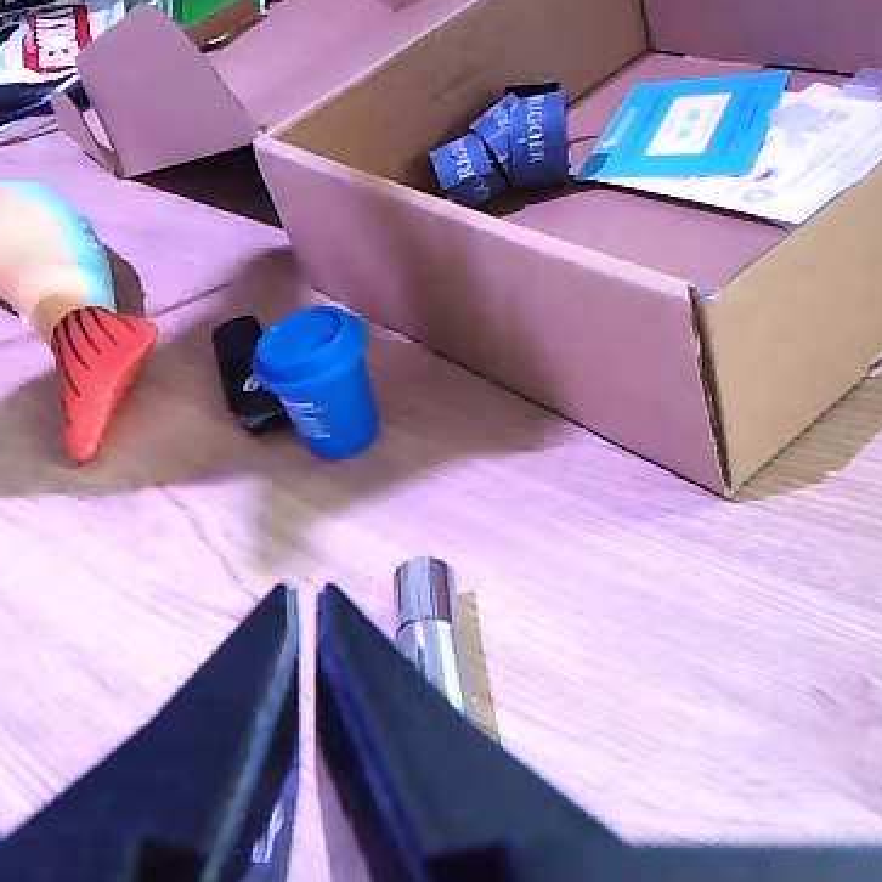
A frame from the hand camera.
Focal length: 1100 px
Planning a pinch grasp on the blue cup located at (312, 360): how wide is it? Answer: 30 millimeters
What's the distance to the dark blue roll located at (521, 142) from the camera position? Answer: 423 millimeters
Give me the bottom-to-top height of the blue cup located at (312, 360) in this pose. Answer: 41 millimeters
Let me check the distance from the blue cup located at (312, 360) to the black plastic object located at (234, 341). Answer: 84 millimeters
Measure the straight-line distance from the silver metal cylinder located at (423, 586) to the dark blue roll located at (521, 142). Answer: 205 millimeters
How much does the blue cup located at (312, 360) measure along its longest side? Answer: 49 millimeters
